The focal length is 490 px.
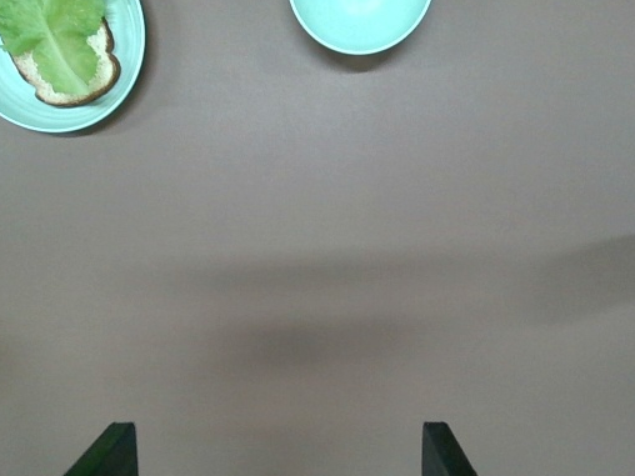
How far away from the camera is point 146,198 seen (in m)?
0.526

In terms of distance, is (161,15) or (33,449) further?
(33,449)

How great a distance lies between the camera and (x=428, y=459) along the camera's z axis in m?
0.142

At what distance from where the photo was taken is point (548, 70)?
0.502 m

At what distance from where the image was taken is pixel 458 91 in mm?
506

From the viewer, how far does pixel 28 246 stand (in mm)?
536

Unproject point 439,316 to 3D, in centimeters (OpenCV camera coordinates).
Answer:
(13.7, 8.9, 54.6)

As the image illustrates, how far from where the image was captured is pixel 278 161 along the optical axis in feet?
1.703

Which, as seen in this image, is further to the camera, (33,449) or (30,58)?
(33,449)

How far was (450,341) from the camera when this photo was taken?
0.551 m

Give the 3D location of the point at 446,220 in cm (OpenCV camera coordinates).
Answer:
(14.0, -1.9, 52.8)

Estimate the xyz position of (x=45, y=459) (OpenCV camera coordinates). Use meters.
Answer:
(-0.334, 0.272, 0.580)

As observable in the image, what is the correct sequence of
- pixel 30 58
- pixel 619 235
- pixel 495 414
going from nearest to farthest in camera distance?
pixel 30 58 < pixel 619 235 < pixel 495 414

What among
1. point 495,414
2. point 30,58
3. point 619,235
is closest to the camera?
point 30,58

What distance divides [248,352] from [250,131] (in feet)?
0.815

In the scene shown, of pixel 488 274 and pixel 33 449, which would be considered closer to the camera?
pixel 488 274

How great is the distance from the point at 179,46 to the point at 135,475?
454mm

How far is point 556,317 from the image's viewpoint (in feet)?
1.790

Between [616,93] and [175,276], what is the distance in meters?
0.509

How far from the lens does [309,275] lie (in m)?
0.539

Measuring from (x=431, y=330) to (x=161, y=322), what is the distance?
12.13 inches

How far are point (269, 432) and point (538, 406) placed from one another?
31.9 cm

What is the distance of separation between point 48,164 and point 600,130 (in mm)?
590
